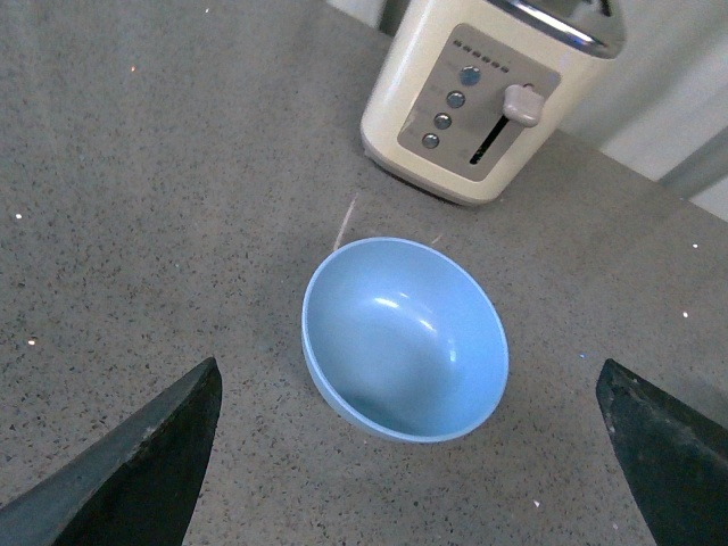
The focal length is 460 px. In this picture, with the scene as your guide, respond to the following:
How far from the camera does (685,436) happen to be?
76 millimetres

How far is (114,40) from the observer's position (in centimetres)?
44.1

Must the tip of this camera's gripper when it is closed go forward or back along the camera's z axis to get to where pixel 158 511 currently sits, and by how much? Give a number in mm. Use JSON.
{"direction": "back", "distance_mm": 27}

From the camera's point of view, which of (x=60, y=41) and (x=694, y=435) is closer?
(x=694, y=435)

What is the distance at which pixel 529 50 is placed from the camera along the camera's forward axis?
32.1 cm

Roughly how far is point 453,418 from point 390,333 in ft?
0.262

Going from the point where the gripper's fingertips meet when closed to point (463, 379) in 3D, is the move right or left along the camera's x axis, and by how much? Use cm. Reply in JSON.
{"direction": "right", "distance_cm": 6.0}

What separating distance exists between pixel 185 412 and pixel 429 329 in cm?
27.8

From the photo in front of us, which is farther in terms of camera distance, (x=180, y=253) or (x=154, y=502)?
(x=180, y=253)

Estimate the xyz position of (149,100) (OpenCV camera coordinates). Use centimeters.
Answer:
(-19.4, -16.2, 40.9)

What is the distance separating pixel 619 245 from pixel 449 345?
1.049 feet

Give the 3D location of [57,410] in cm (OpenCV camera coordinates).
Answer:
(-16.7, 7.1, 24.6)

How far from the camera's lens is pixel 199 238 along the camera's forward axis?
0.341 meters

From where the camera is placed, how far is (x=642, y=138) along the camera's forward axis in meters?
0.586

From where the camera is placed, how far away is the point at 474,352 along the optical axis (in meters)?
0.319

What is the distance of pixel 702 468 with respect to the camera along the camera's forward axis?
7.3 centimetres

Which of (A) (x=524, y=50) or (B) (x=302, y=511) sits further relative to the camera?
(A) (x=524, y=50)

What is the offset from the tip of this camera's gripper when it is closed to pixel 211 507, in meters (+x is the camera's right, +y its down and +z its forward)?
(-0.092, 0.102, 0.143)

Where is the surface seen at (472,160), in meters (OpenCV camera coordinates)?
(0.097, -0.106, 0.404)

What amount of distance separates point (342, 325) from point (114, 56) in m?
0.347

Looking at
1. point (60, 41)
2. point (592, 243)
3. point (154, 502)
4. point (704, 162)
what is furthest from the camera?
point (704, 162)

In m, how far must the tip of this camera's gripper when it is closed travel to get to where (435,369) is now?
0.233

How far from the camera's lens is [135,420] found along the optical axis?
7.7 centimetres

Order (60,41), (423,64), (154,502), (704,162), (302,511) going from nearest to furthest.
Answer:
(154,502), (302,511), (423,64), (60,41), (704,162)

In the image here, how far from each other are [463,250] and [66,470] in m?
0.395

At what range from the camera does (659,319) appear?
0.475 meters

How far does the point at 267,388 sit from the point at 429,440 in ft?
0.366
